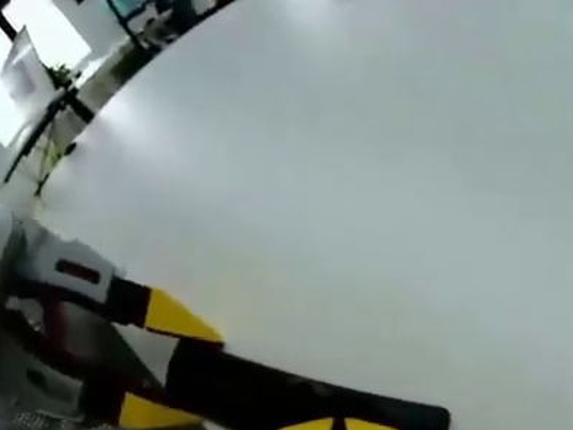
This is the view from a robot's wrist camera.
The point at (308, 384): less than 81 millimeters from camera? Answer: Nope.
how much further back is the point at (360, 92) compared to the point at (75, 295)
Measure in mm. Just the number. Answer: 119
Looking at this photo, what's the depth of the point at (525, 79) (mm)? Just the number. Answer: 198
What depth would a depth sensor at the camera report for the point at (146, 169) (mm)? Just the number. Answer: 325
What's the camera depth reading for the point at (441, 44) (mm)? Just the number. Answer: 265
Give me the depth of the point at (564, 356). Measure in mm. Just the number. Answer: 90
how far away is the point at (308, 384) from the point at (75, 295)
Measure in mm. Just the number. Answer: 130
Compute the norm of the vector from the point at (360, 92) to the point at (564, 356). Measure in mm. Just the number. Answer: 247
